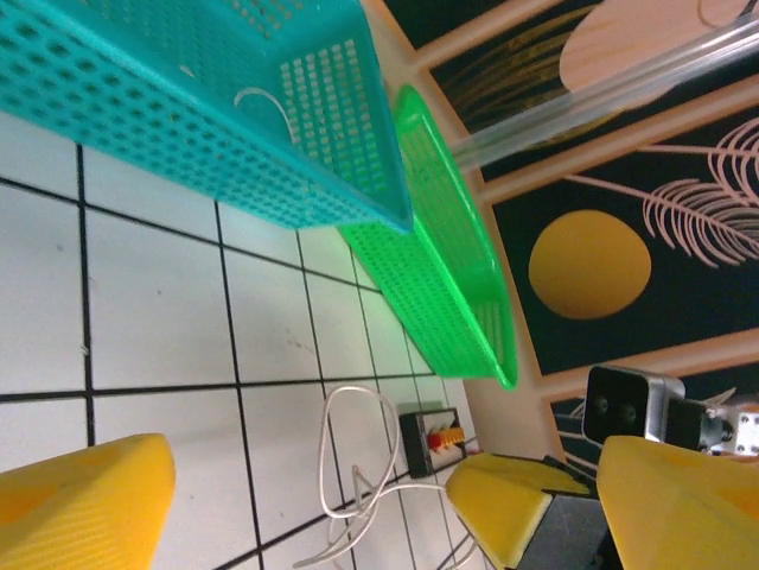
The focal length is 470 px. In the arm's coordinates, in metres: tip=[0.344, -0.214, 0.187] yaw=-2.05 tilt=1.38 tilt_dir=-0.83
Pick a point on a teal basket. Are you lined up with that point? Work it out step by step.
Teal basket: at (107, 77)
Going straight down, the gripper lands: left of the image
Gap right in the image ≈ -0.060 m (as if seen from straight overhead; perspective puts the point's pixel right of the landing spot)
Gap up in the image ≈ 0.156 m
Image right, in the arm's axes = (cos(yaw), sin(yaw)) = (cos(-2.05), sin(-2.05)) = (-0.461, -0.887)
Image up, in the arm's axes = (-sin(yaw), cos(yaw)) = (0.887, -0.461)
Move = gap right × image right + gap up × image up = -0.060 × (-0.461, -0.887) + 0.156 × (0.887, -0.461) = (0.166, -0.019) m
New position = tip + move = (0.344, -0.214) + (0.166, -0.019) = (0.510, -0.233) m
Distance to move = √(0.166² + (-0.019)²) = 0.167 m
Lined up (within 0.02 m)? 0.167 ≥ 0.02, so no
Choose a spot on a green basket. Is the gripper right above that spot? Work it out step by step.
Green basket: at (439, 273)
Going straight down, the gripper lands: left of the image
Gap right in the image ≈ 0.256 m
Gap up in the image ≈ 0.286 m
Image right, in the arm's axes = (cos(yaw), sin(yaw)) = (cos(-2.05), sin(-2.05)) = (-0.461, -0.887)
Image up, in the arm's axes = (-sin(yaw), cos(yaw)) = (0.887, -0.461)
Move = gap right × image right + gap up × image up = 0.256 × (-0.461, -0.887) + 0.286 × (0.887, -0.461) = (0.136, -0.359) m
New position = tip + move = (0.344, -0.214) + (0.136, -0.359) = (0.480, -0.573) m
Distance to move = √(0.136² + (-0.359)²) = 0.384 m
Lined up (within 0.02 m)? 0.384 ≥ 0.02, so no
